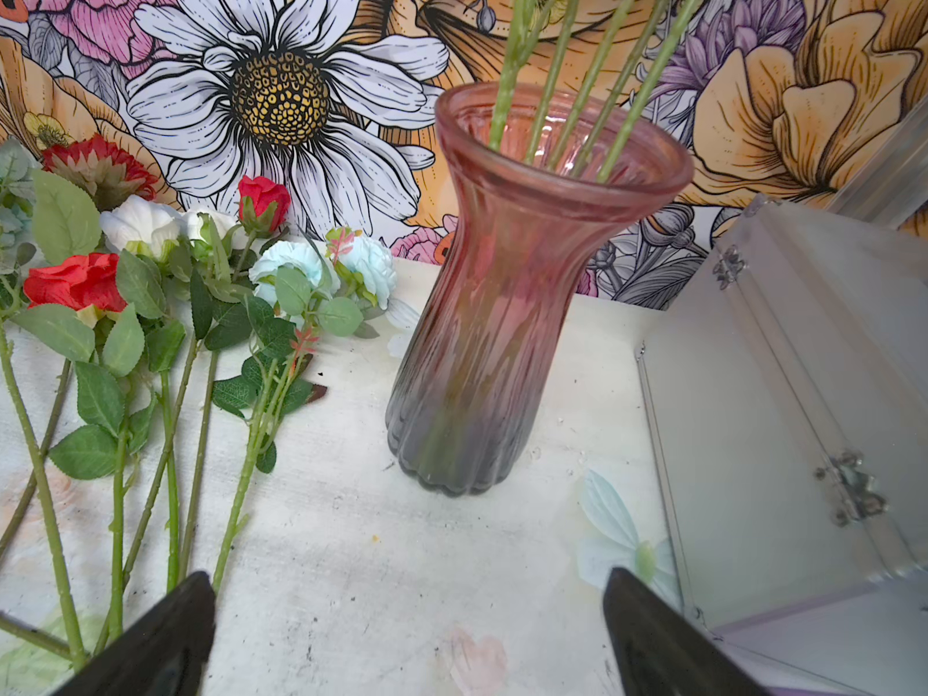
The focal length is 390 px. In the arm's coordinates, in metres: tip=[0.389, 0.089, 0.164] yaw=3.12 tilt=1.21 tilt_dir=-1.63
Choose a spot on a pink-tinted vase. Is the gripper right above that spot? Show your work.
Pink-tinted vase: pixel (499, 337)
Going straight down, the gripper lands at: (374, 675)
Error right in the picture ≈ 0.046 m
Error up in the picture ≈ 0.110 m
Picture right, in the arm's axes = (cos(yaw), sin(yaw)) = (cos(3.12), sin(3.12)) = (-1.000, 0.022)
Picture up, in the arm's axes = (-sin(yaw), cos(yaw)) = (-0.022, -1.000)
Move = error right * picture right + error up * picture up = 0.046 * (-1.000, 0.022) + 0.110 * (-0.022, -1.000) = (-0.048, -0.109) m
Goal = tip + move = (0.389, 0.089) + (-0.048, -0.109) = (0.341, -0.020) m
Distance to move = sqrt((-0.048)^2 + (-0.109)^2) = 0.119 m
Lined up (within 0.02 m)? 0.119 >= 0.02, so no
